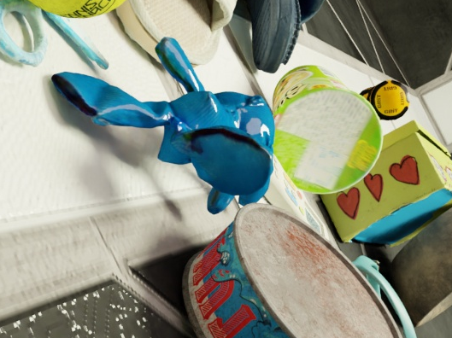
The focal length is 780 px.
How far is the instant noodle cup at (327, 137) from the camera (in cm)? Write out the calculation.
Edge pixels: (316, 65), (316, 194)
Real span ≈ 11.6 cm
Span in pixels = 194 - 65 = 129 px
Depth = focal length · real span / span in pixels = 780 · 11.6 / 129 = 70.1 cm
